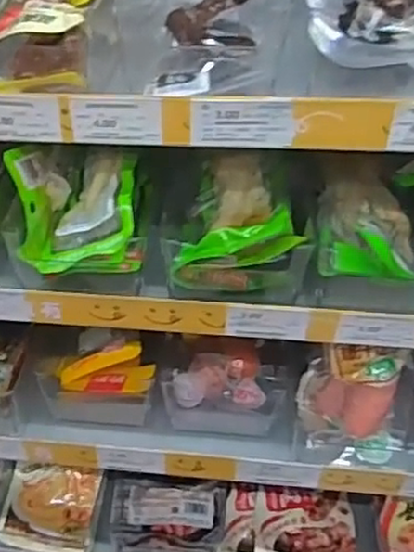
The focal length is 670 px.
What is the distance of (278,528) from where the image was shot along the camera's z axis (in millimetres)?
573

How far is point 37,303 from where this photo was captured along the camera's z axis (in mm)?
439

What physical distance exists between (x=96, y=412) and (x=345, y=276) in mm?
222

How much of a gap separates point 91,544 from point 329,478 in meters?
0.222

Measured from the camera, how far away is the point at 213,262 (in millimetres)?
436

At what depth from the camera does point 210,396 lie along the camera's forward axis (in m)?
0.511

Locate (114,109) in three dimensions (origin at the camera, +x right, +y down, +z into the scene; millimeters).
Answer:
(-54, -94, 388)

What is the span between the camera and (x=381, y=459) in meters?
0.496

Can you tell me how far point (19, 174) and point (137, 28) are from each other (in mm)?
188

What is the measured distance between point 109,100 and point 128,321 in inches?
5.61

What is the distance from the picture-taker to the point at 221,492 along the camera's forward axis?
0.577 metres

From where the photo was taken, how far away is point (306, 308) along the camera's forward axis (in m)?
0.438

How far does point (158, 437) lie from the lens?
0.519 m

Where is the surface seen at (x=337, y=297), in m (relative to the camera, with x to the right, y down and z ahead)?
(0.081, 0.015, 0.433)

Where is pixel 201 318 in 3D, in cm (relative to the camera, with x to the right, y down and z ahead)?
(-0.4, 2.9, 44.1)

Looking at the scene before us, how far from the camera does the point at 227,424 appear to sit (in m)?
0.509
